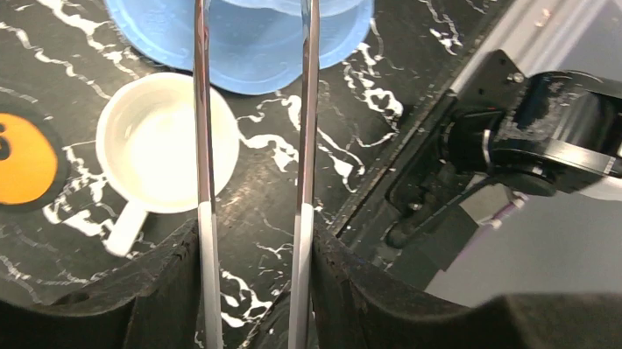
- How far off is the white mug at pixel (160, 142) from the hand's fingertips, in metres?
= 0.194
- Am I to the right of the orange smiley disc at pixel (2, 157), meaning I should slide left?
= Yes
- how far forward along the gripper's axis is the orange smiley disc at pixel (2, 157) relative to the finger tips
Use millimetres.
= 121
